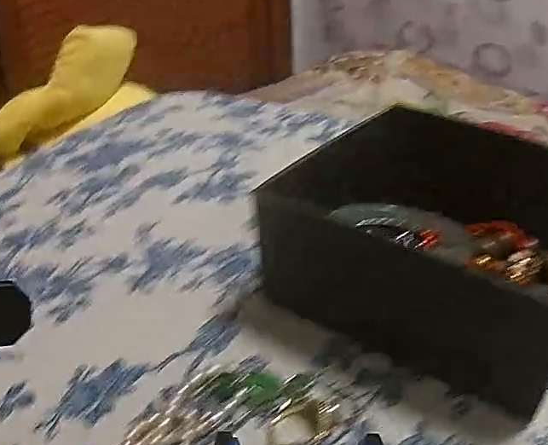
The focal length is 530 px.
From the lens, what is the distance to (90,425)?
0.181 m

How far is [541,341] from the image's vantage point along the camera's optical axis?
5.88 inches

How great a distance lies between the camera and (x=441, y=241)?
9.67 inches

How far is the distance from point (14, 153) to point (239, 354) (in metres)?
0.536

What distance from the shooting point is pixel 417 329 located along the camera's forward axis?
184 mm

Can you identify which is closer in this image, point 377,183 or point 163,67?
point 377,183

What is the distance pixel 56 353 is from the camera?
0.704 feet

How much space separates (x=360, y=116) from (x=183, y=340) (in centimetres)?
99.3

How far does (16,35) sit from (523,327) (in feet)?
3.002

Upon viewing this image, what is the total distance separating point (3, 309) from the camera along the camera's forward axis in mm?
130

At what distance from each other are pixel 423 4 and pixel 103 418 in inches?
85.05

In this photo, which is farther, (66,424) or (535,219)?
(535,219)

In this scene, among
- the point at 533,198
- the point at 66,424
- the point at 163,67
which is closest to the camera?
the point at 66,424

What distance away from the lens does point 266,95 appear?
3.968 ft

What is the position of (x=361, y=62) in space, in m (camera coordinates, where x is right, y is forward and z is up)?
(0.230, 1.370, 0.440)

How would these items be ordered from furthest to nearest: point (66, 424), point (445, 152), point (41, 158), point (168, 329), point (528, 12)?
point (528, 12) > point (41, 158) > point (445, 152) > point (168, 329) > point (66, 424)

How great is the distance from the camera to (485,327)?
0.532 ft

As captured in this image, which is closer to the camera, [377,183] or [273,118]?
[377,183]

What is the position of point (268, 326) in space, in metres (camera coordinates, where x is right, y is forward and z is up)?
(-0.003, 0.222, -0.045)

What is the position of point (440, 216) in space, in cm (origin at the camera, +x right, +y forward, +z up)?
(9.2, 28.4, 0.5)

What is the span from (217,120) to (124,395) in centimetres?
28.6

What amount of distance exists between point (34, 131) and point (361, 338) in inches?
22.73

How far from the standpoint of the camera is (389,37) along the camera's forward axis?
2155 millimetres
